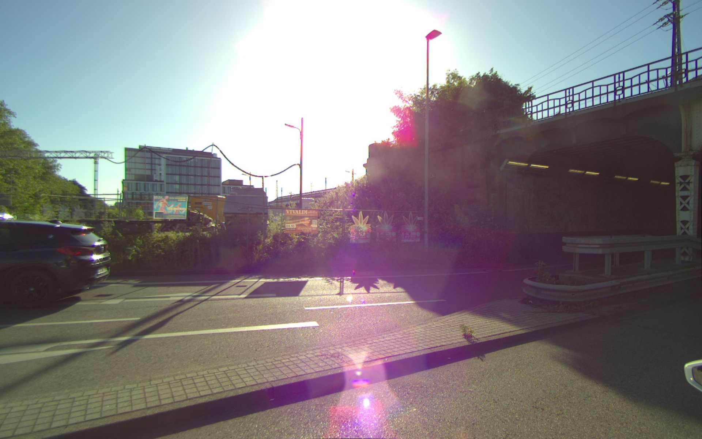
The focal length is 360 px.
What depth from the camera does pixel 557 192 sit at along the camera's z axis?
18.5m

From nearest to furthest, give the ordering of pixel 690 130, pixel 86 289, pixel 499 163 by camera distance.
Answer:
1. pixel 86 289
2. pixel 690 130
3. pixel 499 163

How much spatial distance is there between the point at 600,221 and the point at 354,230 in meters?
16.1

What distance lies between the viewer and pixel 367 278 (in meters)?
10.2

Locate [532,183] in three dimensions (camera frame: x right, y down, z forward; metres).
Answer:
(8.61, -1.80, 17.37)

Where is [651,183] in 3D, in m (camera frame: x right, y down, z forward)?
(19.89, -2.50, 24.04)

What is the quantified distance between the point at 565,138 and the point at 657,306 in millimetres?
8408

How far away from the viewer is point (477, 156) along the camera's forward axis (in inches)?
650

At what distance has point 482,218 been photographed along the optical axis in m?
15.7

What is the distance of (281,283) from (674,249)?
11911 mm

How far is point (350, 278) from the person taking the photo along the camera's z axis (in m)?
9.95

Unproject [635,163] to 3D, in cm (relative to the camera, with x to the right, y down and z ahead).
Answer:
(1503, -299, 1922)

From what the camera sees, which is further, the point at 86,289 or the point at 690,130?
the point at 690,130

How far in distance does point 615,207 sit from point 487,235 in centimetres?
1229

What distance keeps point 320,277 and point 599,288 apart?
6638 millimetres

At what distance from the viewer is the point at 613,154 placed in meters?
16.6

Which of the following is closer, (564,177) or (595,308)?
(595,308)

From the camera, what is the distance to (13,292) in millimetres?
6359

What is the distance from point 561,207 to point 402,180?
27.3 feet

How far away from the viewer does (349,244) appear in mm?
13832

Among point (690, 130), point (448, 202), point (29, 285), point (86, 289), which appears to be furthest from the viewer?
point (448, 202)

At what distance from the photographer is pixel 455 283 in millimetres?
9773

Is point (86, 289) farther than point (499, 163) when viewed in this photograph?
No
